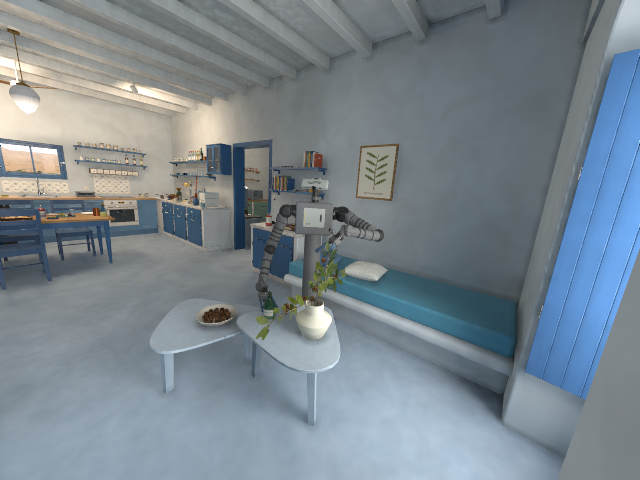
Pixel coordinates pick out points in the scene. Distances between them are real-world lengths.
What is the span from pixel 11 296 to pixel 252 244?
8.961 ft

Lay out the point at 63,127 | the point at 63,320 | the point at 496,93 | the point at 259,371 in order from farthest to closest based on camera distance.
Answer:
1. the point at 63,127
2. the point at 63,320
3. the point at 496,93
4. the point at 259,371

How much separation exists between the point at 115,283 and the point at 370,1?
14.263 feet

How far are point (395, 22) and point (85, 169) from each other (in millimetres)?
6727

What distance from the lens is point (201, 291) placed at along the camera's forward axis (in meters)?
3.164

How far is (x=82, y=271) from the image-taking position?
140.04 inches

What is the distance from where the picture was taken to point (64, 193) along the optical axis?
5208 millimetres

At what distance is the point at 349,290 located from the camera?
8.067 feet

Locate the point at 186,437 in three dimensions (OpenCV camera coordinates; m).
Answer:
(-0.757, 1.120, 1.366)

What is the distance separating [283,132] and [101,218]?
3.127 metres

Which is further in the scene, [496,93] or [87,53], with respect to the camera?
[87,53]

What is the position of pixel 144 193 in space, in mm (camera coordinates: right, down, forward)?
(-4604, -1220, 6319)

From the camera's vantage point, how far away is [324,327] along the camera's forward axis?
1.516 metres

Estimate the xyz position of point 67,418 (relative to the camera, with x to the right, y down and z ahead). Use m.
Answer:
(-1.497, 1.059, 1.429)

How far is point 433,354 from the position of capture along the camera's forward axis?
6.822 ft

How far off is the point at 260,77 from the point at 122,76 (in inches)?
90.00

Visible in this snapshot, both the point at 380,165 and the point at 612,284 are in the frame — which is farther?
the point at 380,165

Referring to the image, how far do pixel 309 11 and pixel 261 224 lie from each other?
2.601 m

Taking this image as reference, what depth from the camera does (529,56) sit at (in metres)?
2.002

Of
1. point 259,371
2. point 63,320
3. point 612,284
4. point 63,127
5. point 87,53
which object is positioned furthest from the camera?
point 63,127

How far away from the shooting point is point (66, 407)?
1495 millimetres

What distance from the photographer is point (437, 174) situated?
2.548 meters
